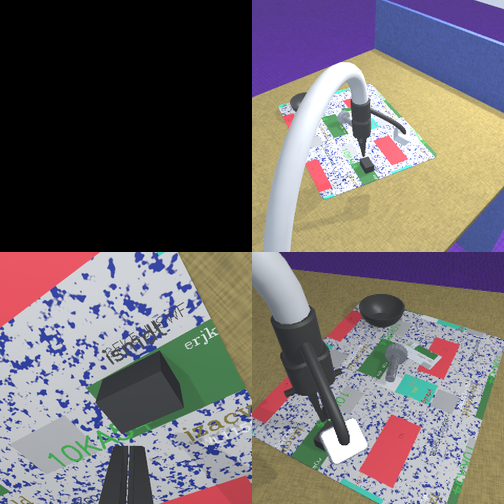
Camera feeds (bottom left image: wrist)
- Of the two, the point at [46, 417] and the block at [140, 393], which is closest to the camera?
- The block at [140, 393]
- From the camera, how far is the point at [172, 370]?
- 6.1 in
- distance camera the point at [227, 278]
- 4.9 in
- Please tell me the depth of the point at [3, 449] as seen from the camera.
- 8.1 in
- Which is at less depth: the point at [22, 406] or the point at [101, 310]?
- The point at [101, 310]
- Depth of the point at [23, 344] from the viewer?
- 6.1 in
